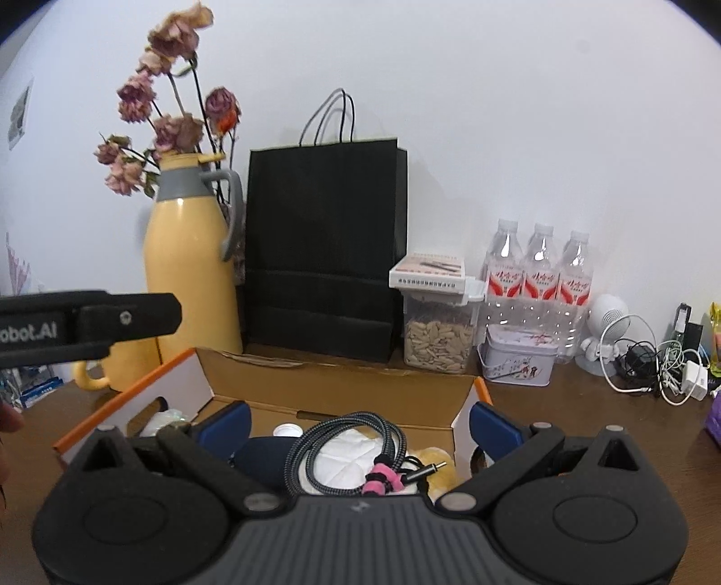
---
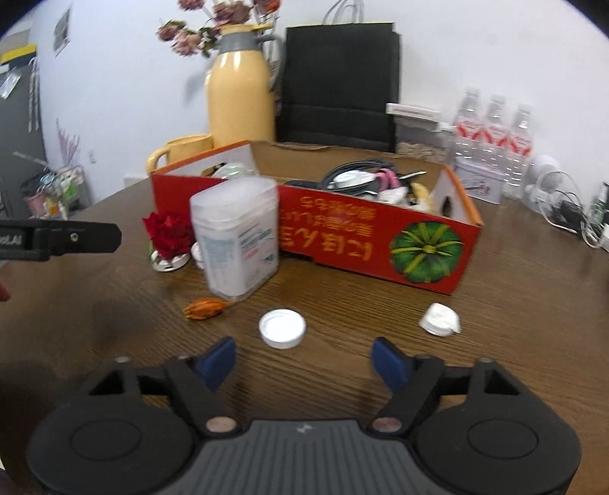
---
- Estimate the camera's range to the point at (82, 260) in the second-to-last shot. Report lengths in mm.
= 844
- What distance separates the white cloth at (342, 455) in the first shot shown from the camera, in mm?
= 237
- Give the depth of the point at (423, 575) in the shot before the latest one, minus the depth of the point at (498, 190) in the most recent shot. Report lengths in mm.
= -401
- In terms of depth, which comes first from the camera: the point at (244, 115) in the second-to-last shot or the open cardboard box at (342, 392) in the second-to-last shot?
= open cardboard box at (342, 392) in the second-to-last shot
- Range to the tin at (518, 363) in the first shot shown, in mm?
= 436
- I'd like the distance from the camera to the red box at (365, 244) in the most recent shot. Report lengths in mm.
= 230
